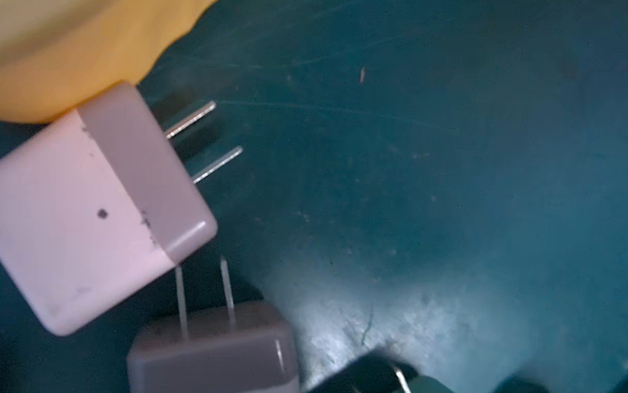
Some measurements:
1. I'd like the distance from the camera to the spot at (332, 105).
I'd estimate 111 mm.
2. Camera-to-spot at (158, 364) range?
I'd estimate 68 mm.
3. Work out how far the spot at (510, 208) is from the camera's viewpoint.
Approximately 133 mm.
4. Please report the distance between the lens and the spot at (131, 170).
It's roughly 69 mm from the lens.
5. How far does the camera sit from the spot at (430, 62)?
The spot at (430, 62) sits about 122 mm away.
6. is the spot at (266, 130) closer than 46 mm to the camera
(yes/no)
No.
7. How far off is the spot at (474, 49) from whoever took this picture?
The depth is 128 mm.
8. Tell me how far it is between the spot at (474, 49) and the spot at (158, 364).
They're about 129 mm apart.
